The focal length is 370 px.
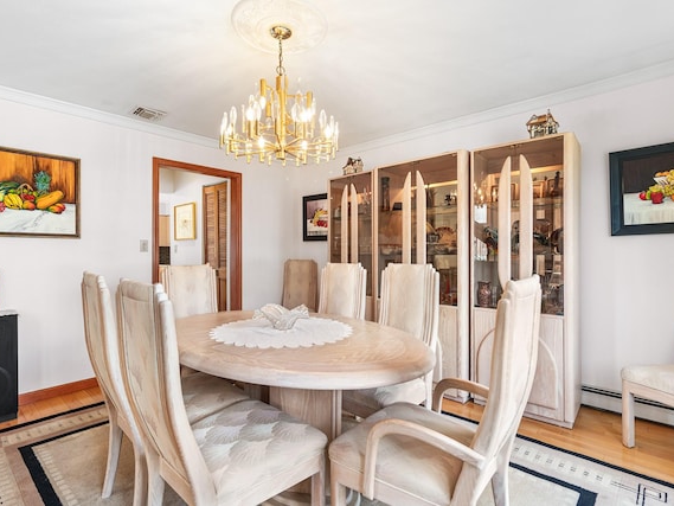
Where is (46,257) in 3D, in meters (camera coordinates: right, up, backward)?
(-2.27, -0.04, -2.86)

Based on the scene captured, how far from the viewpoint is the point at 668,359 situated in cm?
248

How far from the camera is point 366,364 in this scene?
138cm

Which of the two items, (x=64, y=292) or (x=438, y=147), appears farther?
(x=438, y=147)

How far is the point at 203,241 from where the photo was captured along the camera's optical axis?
520cm

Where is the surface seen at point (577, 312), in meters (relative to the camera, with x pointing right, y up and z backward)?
(1.73, -0.43, -2.72)

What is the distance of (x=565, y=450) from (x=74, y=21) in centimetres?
357

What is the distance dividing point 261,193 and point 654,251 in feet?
11.8

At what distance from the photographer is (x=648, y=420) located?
2565 mm

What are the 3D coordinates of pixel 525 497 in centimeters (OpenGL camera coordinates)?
(88, -114, -176)

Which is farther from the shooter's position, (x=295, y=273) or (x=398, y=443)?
(x=295, y=273)

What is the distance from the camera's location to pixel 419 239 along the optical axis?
3.19 metres

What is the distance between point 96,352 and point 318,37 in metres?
1.87

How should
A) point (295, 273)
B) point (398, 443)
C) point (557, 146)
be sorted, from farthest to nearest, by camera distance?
point (295, 273), point (557, 146), point (398, 443)

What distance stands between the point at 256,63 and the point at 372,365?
1.95 metres

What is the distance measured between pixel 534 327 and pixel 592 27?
1.76 metres

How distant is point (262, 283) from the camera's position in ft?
14.4

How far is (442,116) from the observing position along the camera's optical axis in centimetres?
330

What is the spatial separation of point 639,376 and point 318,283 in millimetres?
2904

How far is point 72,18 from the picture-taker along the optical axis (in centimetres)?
186

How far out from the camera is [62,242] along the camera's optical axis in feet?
9.63

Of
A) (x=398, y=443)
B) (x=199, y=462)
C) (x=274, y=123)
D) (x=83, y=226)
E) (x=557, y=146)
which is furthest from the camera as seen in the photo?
(x=83, y=226)

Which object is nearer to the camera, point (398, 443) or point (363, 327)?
point (398, 443)
